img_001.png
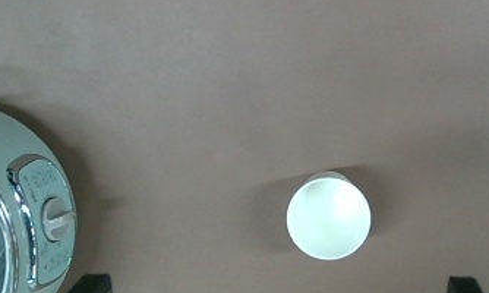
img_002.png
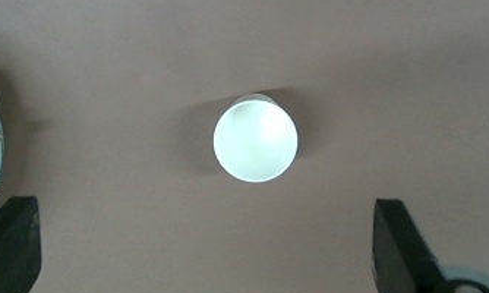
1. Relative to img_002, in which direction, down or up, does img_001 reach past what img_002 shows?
up
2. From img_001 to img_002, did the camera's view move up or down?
down
